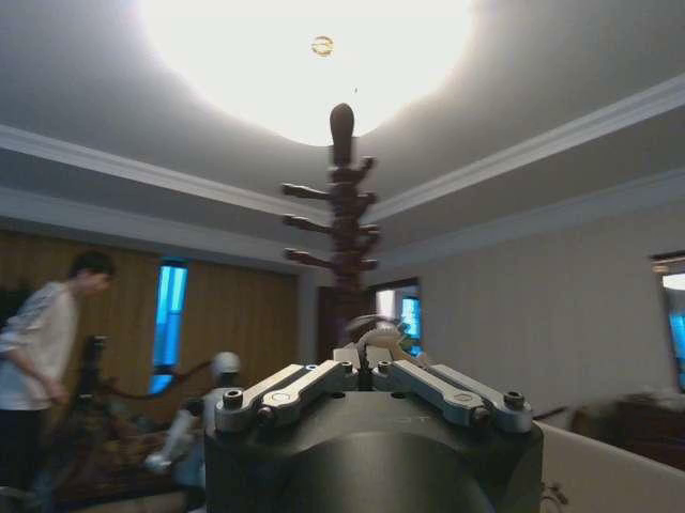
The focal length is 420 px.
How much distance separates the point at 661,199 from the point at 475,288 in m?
1.660

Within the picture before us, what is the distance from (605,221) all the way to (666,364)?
3.691ft

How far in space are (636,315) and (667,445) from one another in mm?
934

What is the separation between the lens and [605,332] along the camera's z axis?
10.375ft

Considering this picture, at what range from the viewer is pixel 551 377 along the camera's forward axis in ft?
11.208

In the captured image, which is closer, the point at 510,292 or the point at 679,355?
the point at 679,355

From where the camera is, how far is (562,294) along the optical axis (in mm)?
3451

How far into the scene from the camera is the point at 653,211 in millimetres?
3039

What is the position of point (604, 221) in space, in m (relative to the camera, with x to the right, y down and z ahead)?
(2.121, -0.302, 3.288)

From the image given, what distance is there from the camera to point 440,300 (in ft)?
14.630

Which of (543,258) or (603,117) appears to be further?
(543,258)

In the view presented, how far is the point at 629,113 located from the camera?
235.7 cm

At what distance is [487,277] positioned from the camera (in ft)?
13.261

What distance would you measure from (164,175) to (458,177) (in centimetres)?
229.6

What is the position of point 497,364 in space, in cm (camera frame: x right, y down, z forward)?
(147.2, 96.8, 382.4)

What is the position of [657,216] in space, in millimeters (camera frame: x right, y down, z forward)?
(2341, -316, 3017)

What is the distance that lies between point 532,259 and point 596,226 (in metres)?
0.575

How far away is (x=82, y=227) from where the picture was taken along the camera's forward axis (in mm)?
3646

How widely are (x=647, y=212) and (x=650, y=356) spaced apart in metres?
1.053

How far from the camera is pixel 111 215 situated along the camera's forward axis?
379.5 cm
